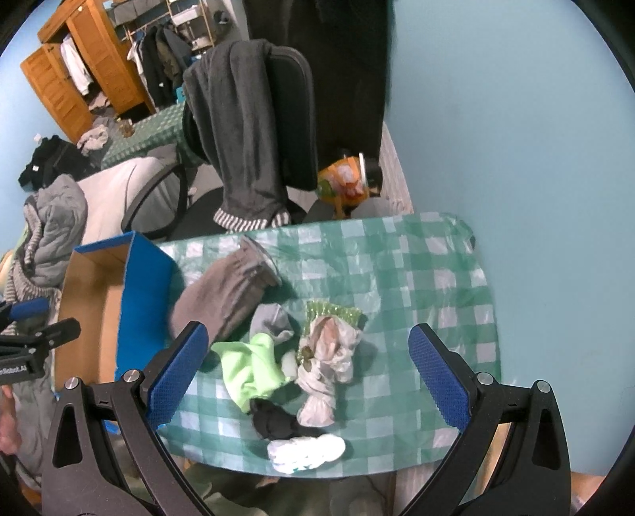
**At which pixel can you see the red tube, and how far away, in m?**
no red tube in this image

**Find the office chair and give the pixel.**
(286,119)

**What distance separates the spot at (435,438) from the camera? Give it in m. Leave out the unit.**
0.231

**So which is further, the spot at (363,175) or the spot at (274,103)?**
spot at (363,175)

